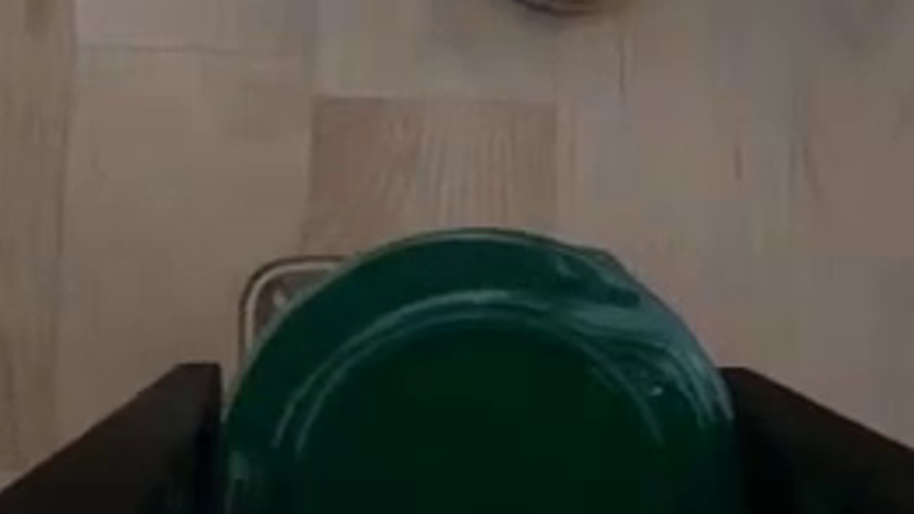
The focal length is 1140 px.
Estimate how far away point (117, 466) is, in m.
0.082
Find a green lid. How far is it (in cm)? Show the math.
Location: (481, 417)
Opposite edges: (225, 501), (726, 501)
Apparent span = 726 − 225 = 501 px
Actual span ≈ 3.9 cm
Distance = focal length × actual span / apparent span = 1140 × 3.9 / 501 = 8.9 cm
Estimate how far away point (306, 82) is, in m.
0.212
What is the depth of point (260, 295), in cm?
20.9
